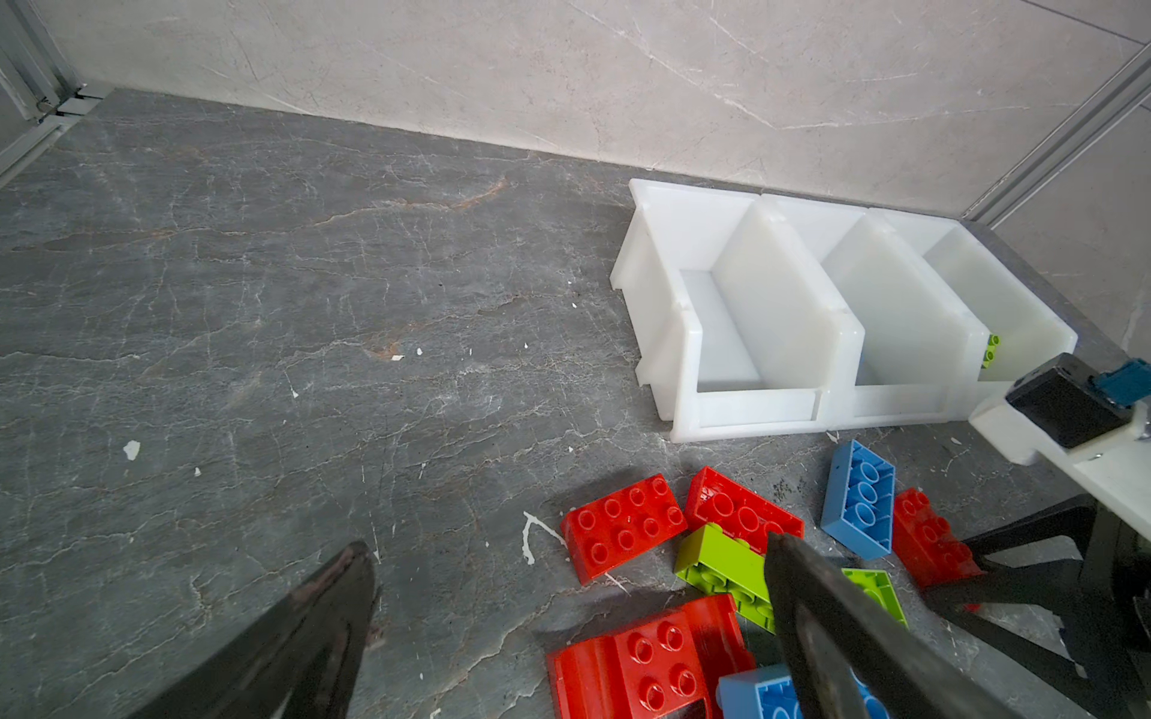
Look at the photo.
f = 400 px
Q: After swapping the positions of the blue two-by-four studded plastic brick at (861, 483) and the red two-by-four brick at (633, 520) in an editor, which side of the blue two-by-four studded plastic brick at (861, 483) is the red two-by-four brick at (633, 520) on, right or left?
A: Right.
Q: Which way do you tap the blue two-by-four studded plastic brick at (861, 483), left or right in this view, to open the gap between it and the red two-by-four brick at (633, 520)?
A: Right.
